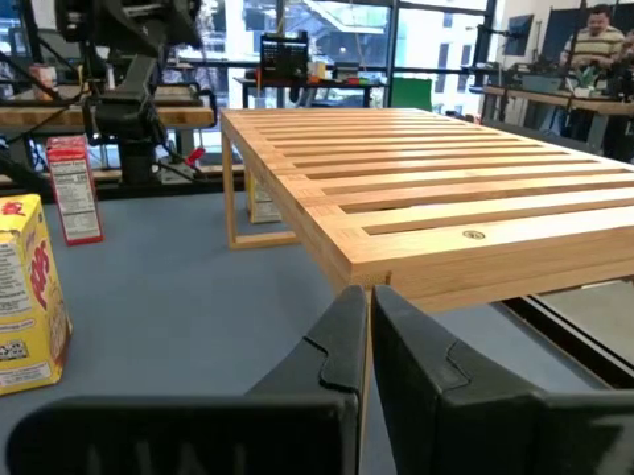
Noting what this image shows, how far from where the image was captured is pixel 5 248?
0.885ft

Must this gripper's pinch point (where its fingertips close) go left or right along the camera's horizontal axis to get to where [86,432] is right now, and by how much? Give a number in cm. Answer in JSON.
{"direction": "left", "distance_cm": 3.3}

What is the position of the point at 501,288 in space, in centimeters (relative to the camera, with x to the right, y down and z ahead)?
(7.3, 2.0, 16.7)

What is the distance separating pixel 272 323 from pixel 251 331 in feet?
0.071

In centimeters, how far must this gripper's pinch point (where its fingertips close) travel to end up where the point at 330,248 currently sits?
4.4

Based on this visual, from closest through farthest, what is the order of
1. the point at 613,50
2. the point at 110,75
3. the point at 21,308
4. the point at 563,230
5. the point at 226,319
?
1. the point at 563,230
2. the point at 21,308
3. the point at 226,319
4. the point at 110,75
5. the point at 613,50

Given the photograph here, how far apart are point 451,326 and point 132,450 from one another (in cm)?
40.3

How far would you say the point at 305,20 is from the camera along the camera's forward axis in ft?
11.238

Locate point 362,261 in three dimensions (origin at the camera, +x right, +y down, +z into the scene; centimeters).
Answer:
(1.5, 0.8, 14.0)

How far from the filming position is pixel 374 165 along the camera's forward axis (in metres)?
0.231

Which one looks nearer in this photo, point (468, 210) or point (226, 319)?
point (468, 210)

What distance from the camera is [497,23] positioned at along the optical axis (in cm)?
361.1

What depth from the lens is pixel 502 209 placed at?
0.170 m

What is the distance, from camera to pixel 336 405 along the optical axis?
0.035 m

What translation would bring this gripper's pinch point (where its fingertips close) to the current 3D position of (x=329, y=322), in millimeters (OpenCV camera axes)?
(-12, -2, -27)

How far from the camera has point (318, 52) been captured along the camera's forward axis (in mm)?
3520

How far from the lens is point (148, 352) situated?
0.349m

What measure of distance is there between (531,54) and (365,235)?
386.3 cm

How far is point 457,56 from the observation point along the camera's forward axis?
384.0cm

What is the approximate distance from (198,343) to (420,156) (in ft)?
0.779

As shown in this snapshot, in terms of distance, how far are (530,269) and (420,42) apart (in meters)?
4.063

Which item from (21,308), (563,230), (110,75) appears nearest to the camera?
(563,230)

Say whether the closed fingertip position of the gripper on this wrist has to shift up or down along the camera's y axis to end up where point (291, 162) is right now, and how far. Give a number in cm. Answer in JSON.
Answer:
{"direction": "up", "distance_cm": 5.9}

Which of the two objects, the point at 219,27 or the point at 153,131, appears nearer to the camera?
the point at 153,131

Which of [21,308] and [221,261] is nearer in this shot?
[21,308]

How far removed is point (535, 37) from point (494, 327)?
12.031 feet

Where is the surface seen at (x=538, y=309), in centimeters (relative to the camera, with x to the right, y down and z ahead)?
(21.6, 7.0, 40.8)
